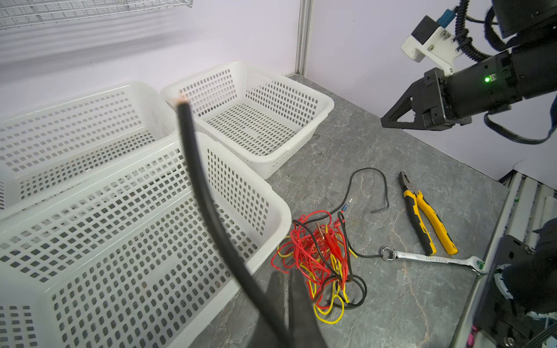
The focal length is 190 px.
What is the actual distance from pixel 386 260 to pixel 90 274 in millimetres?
475

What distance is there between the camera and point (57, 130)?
423 mm

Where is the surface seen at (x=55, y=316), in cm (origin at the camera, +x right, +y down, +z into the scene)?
(-31.2, 18.7, 26.8)

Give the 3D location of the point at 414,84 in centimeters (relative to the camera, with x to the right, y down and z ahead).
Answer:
(18.3, -11.2, 27.0)

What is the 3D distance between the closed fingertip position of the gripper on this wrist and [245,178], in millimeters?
225

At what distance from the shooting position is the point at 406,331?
10.87 inches

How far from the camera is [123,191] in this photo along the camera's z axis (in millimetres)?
320

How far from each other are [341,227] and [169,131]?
401 mm

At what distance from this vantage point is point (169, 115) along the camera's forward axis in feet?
1.324

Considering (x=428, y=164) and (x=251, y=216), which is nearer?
(x=251, y=216)

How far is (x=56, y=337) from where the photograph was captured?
25.5 centimetres

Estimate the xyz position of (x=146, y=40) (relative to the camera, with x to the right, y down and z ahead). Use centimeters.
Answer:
(-31.9, -28.6, 45.8)

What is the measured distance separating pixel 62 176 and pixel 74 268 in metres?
0.229

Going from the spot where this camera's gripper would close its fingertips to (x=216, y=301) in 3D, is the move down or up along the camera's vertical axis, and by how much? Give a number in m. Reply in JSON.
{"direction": "down", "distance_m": 0.074}

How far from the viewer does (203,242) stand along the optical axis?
1.109 ft

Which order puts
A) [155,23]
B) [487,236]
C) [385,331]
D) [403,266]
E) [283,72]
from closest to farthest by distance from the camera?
[385,331] < [403,266] < [487,236] < [155,23] < [283,72]

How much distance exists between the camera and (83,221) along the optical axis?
11.55 inches

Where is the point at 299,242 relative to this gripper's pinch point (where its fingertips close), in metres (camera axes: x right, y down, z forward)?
(0.030, 0.060, 0.235)

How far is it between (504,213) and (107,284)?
2.432ft

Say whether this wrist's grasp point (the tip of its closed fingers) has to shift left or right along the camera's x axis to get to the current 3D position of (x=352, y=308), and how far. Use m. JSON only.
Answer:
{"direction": "right", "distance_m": 0.105}

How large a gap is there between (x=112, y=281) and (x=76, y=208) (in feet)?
0.378

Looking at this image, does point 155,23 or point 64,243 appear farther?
point 155,23

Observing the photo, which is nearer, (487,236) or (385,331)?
(385,331)

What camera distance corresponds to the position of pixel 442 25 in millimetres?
254

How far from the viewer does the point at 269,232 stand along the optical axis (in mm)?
310

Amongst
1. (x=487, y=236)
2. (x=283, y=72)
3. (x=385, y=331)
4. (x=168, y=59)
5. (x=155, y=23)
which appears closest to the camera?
(x=385, y=331)

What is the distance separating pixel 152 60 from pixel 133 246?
0.414m
